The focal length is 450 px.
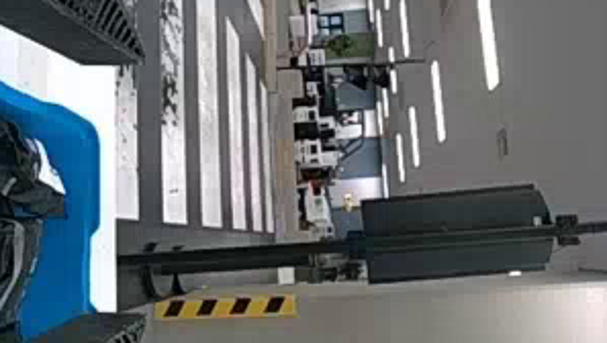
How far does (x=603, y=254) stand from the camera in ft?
8.949

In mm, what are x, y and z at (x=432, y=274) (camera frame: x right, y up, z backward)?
(515, -415, -1759)

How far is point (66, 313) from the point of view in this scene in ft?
1.494

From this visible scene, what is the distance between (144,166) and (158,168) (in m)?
0.192

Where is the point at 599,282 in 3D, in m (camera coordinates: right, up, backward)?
(1.531, -0.577, -2.245)

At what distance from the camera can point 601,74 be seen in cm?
268.8

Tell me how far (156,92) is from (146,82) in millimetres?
130

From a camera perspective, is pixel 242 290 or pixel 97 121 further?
pixel 242 290

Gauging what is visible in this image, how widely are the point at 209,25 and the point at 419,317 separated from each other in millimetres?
3020

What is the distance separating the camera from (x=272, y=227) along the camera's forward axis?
6.737m

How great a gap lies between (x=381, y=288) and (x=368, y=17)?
6632 millimetres

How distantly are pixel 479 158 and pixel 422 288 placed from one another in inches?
122.94

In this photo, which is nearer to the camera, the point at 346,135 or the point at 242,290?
the point at 242,290

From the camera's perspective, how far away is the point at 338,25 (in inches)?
319.36

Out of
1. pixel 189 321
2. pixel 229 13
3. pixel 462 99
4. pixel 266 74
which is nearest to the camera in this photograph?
pixel 189 321

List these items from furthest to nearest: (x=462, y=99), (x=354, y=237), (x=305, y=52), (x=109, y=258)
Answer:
(x=305, y=52) → (x=462, y=99) → (x=354, y=237) → (x=109, y=258)

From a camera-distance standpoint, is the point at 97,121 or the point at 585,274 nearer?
the point at 97,121

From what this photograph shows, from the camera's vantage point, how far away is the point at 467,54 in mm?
5359

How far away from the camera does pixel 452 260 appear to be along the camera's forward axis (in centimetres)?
172.8

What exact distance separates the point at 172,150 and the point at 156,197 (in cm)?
41.3

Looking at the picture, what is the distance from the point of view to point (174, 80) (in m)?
3.055

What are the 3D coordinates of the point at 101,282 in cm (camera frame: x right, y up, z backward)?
(-27.9, -15.4, -60.8)

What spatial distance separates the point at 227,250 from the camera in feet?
5.677
